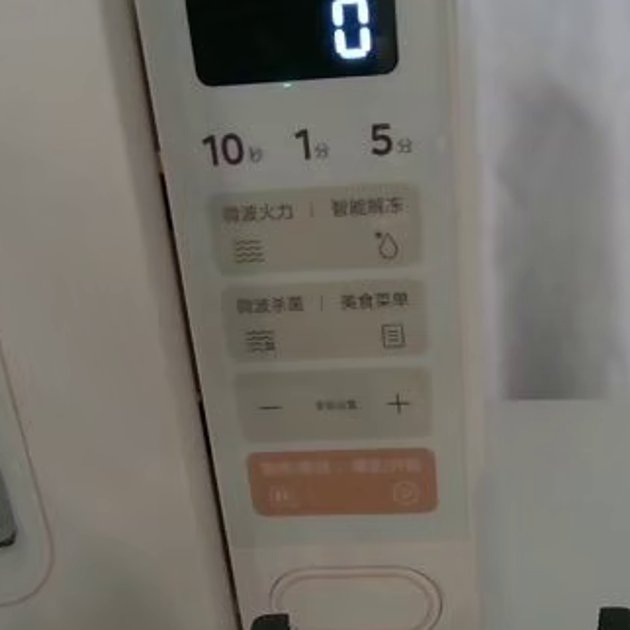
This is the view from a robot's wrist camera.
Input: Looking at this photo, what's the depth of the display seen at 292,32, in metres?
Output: The display seen at 292,32 sits about 0.193 m away.
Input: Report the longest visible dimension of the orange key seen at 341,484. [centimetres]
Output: close to 5.9 cm
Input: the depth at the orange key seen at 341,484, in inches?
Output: The camera is 9.5 in from the orange key seen at 341,484.
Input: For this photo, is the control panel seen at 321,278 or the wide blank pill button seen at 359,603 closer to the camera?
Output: The control panel is the nearer one.
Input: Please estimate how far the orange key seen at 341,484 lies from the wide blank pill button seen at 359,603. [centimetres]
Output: Just about 4.7 cm.
